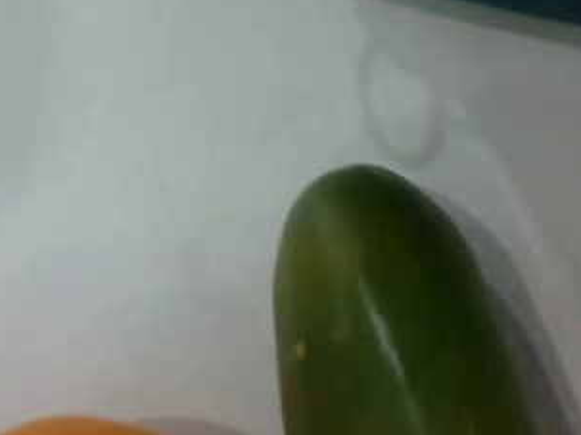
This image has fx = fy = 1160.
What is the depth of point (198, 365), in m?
0.243
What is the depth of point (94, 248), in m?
0.258
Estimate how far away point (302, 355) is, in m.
0.211
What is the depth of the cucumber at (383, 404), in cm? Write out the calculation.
Physical size ~ 4.2 cm
Endpoints: (285, 418), (518, 386)
Size in pixels = sqrt((518 - 285)**2 + (418 - 386)**2) = 235 px
Depth = focal length * physical size / size in pixels = 1160 * 4.2 / 235 = 20.7 cm
